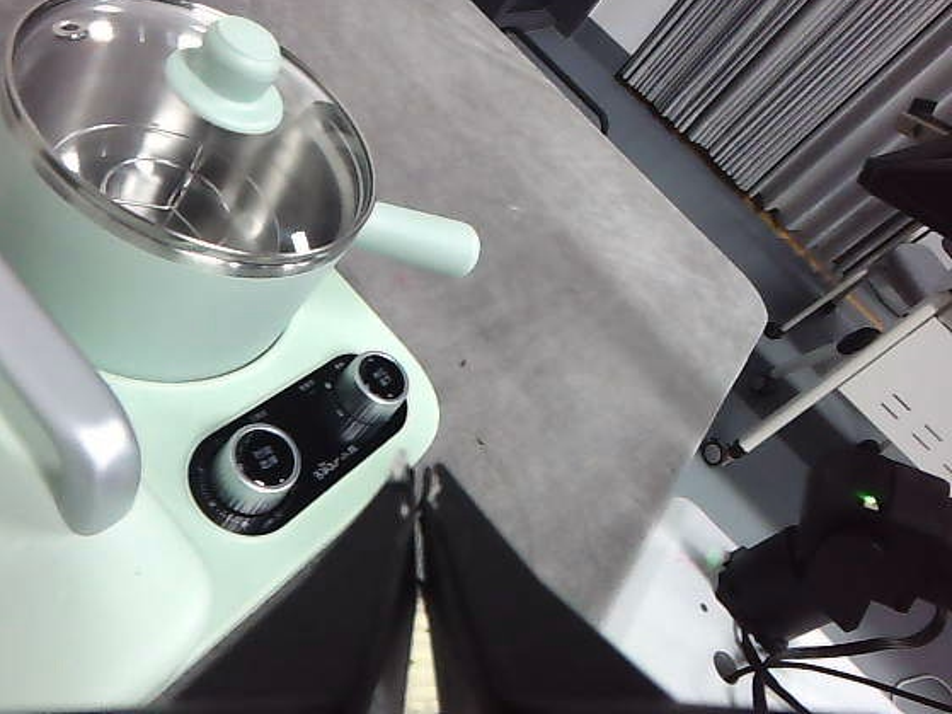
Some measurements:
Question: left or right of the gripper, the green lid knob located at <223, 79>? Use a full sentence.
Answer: In this image, the green lid knob located at <223, 79> sits on the gripper's left.

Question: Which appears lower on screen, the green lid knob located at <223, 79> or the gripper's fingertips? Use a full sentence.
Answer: The gripper's fingertips are lower in the camera image.

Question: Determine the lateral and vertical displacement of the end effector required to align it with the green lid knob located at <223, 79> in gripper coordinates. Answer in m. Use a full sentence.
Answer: To line the gripper up with the green lid knob located at <223, 79> in its own frame, it should move 0.077 metres left and 0.048 metres up.

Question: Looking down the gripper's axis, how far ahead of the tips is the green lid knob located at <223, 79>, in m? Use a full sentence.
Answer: Depth-wise, along the approach, the green lid knob located at <223, 79> lies in front of the fingers by 0.207 metres.

